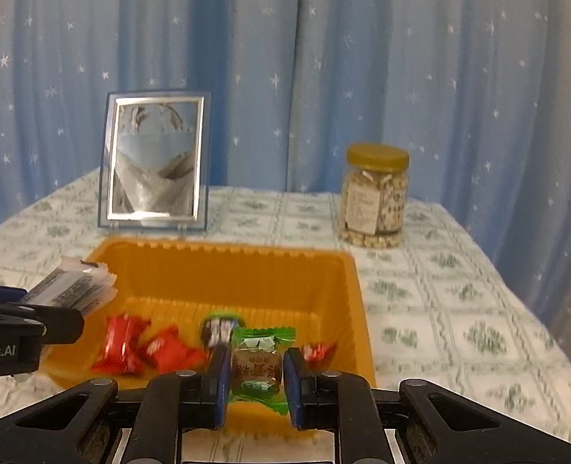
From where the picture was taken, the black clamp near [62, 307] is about 0.160m away.
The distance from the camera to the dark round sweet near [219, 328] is 0.345m.
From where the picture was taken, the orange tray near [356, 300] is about 0.326m away.
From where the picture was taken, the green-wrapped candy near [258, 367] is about 0.133m away.
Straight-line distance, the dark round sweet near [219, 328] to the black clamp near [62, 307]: 0.198m.
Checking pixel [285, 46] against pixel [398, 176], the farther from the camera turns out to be pixel [285, 46].
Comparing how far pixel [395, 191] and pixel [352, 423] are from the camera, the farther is pixel [395, 191].
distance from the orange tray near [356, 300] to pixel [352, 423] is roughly 0.261m
